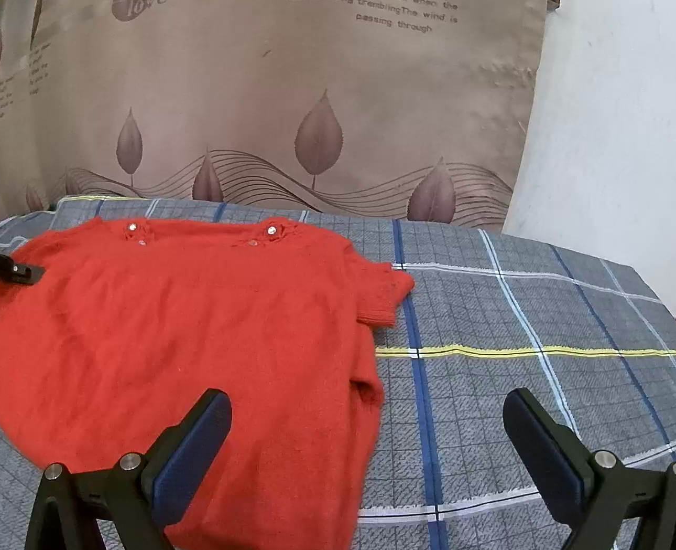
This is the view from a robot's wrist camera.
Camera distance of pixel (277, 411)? The depth is 6.1 inches.
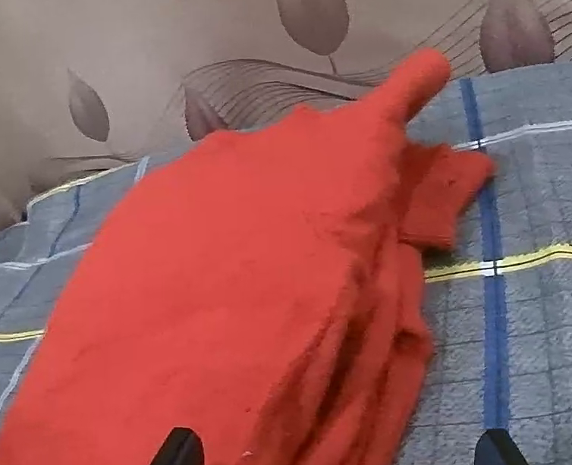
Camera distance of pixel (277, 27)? The depth is 13.6 inches.
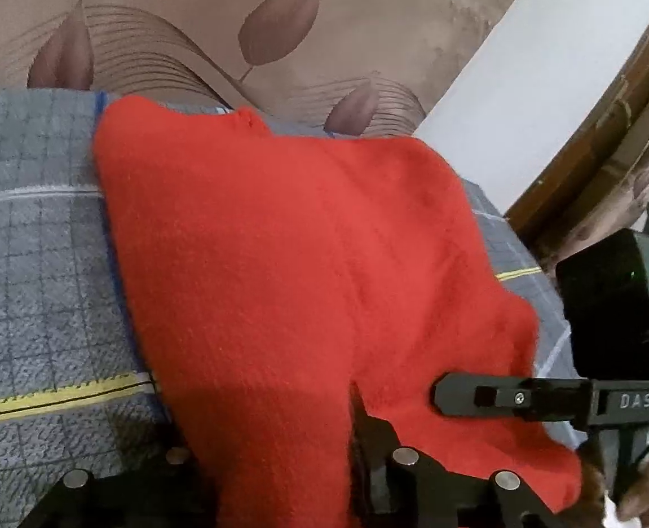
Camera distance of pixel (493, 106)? The depth is 17.1 inches.
